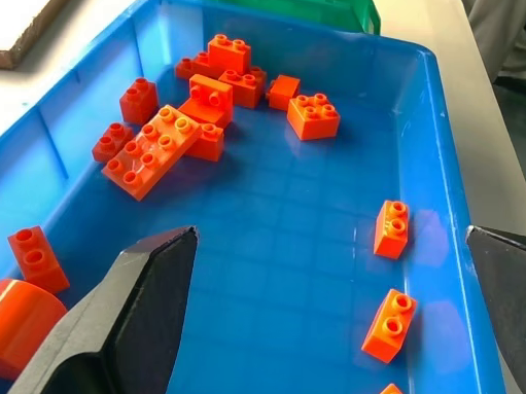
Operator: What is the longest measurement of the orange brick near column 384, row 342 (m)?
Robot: 0.034 m.
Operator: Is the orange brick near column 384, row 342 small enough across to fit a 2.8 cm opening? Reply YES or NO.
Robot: YES.
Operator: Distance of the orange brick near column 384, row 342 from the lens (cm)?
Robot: 19.4 cm.
